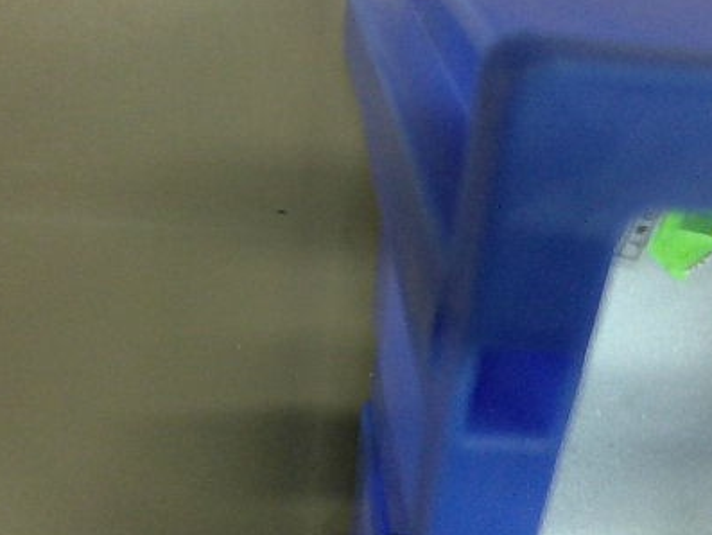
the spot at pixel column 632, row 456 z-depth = 24.1 cm
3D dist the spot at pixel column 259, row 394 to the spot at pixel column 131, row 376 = 3.7 cm
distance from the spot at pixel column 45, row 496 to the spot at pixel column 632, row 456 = 17.7 cm
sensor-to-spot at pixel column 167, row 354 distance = 23.8 cm
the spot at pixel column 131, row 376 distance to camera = 24.0 cm
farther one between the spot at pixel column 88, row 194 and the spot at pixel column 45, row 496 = The spot at pixel column 45, row 496
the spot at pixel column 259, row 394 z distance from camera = 24.4 cm
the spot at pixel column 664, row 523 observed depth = 25.4 cm
